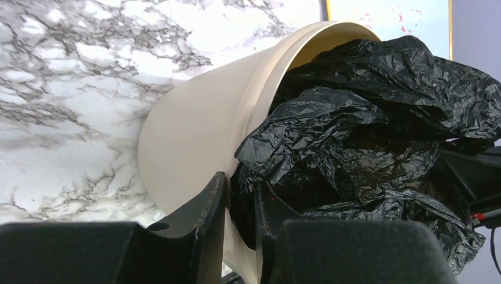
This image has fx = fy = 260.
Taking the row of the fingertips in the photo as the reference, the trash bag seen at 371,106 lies above it.
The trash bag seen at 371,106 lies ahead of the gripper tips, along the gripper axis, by 0.052 m.
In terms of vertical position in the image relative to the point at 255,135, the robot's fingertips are further down.
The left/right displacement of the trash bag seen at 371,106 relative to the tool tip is 0.090 m right.
